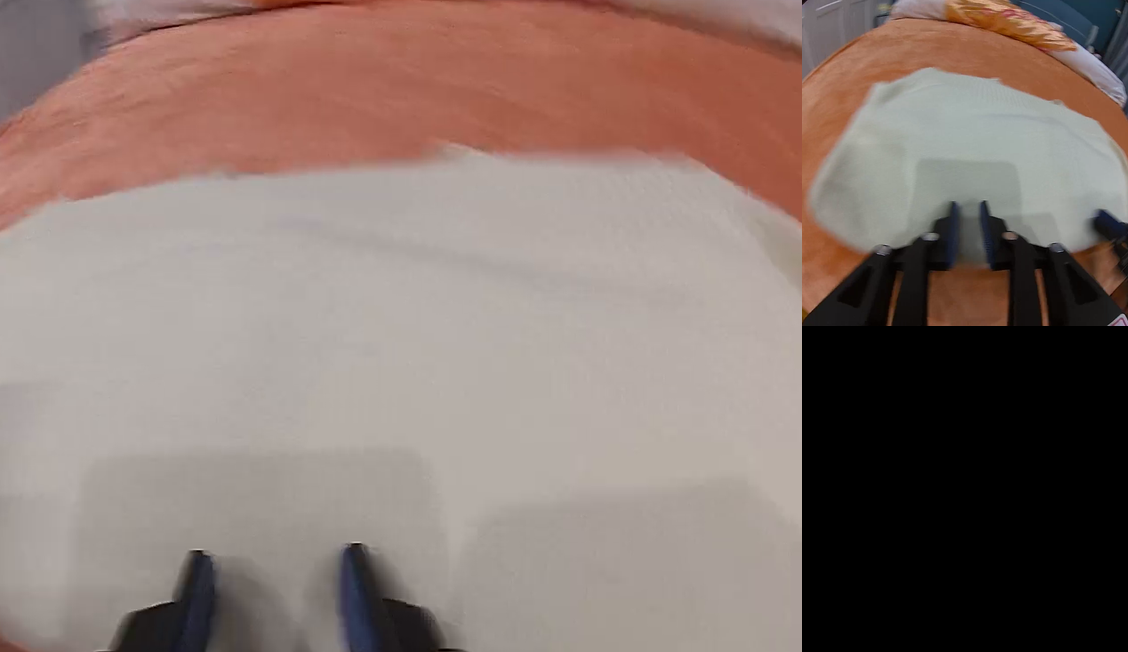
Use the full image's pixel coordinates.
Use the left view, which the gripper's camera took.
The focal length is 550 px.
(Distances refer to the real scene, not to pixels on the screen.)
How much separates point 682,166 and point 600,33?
407 mm

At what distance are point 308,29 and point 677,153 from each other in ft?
1.744

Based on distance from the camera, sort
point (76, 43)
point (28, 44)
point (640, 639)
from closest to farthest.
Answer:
1. point (640, 639)
2. point (28, 44)
3. point (76, 43)

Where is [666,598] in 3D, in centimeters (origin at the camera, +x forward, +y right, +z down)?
(11.0, 6.8, 6.0)

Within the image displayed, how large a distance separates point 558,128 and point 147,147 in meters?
0.332

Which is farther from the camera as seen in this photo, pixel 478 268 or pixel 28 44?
pixel 28 44

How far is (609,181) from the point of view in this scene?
0.840 ft

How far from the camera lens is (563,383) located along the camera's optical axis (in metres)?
0.158

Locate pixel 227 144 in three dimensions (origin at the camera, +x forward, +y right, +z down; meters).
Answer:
(0.394, -0.127, -0.145)

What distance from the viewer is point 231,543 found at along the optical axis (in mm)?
124

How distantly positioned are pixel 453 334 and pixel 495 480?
0.054m

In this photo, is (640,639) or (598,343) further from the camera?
(598,343)

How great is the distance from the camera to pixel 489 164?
0.271m

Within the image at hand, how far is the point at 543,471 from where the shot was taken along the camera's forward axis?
136mm

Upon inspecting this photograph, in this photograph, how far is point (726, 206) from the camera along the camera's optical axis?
0.784 feet

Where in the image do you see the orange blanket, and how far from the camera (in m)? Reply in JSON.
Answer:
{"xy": [457, 101], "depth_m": 0.401}

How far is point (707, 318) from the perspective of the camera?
18.2 centimetres

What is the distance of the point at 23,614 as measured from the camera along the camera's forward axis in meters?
0.110
